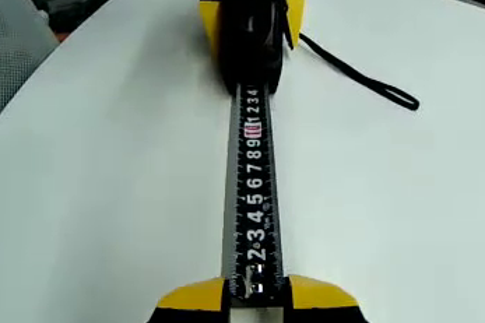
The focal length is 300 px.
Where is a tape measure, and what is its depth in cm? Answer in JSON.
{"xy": [253, 263], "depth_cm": 12.5}
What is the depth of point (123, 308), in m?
0.11
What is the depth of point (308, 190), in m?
0.17
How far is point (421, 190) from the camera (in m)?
0.17
